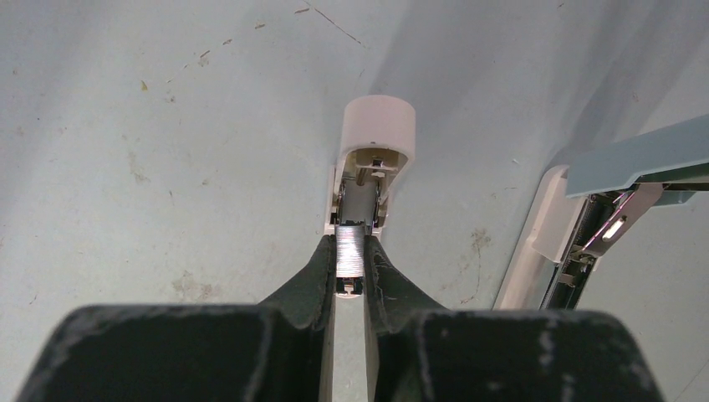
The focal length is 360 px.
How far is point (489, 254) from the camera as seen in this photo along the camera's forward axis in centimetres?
18.7

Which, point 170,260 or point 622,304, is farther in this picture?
point 622,304

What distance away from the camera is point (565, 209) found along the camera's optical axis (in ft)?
0.527

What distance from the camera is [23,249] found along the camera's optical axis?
169 millimetres

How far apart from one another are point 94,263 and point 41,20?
108mm

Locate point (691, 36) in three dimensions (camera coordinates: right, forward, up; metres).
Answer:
(0.158, 0.168, 0.078)

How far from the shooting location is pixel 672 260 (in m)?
0.196

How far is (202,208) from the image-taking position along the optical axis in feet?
0.559

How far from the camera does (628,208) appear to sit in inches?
5.48

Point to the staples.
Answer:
(349, 249)

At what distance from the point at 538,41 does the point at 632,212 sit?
3.35 inches

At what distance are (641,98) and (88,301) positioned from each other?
0.955 feet

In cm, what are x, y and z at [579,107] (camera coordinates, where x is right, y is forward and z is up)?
(10.8, 17.2, 4.6)

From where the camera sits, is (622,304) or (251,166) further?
(622,304)

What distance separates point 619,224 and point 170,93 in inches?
7.75

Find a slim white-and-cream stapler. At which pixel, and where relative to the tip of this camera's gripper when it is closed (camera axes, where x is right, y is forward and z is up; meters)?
(378,126), offset (0.008, -0.048, 0.039)

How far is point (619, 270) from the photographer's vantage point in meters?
0.195

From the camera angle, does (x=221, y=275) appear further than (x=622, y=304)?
No

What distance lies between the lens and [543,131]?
174 mm
